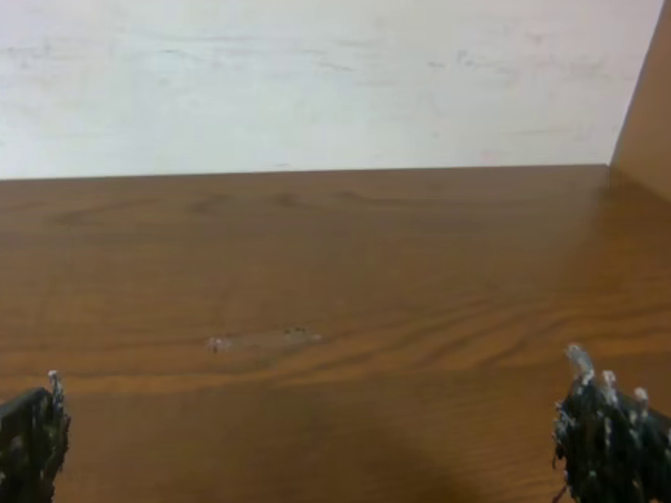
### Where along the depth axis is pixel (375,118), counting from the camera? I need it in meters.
about 0.61 meters

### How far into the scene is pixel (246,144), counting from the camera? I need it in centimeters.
about 59 centimeters

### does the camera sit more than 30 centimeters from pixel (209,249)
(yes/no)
yes

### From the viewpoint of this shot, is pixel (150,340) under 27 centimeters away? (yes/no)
no

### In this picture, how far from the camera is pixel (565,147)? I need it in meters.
about 0.69 meters

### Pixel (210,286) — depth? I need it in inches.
about 16 inches

